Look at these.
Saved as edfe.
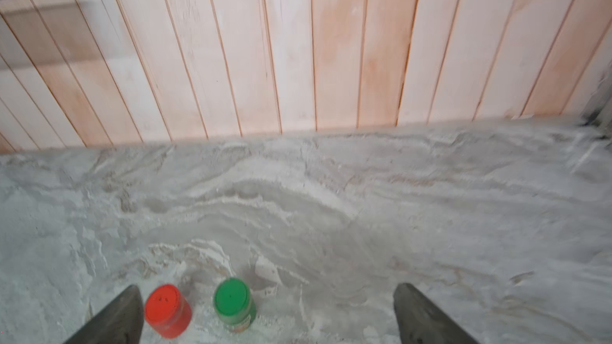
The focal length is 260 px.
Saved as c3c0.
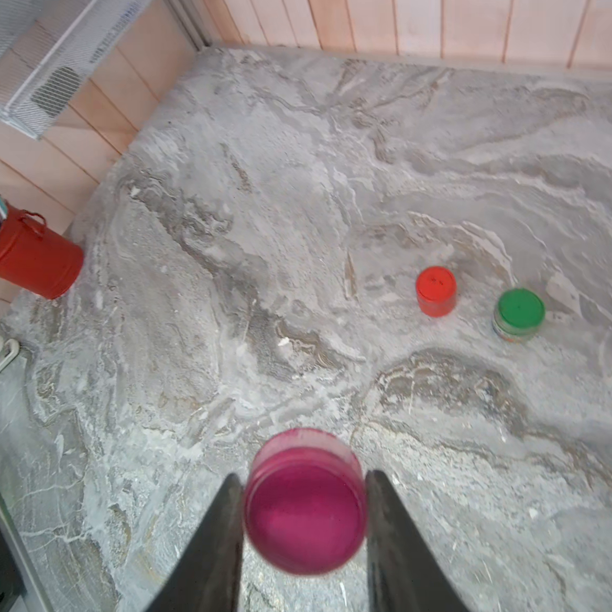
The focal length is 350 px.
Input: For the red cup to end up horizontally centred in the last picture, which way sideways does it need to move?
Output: left
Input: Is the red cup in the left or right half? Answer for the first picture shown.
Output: left
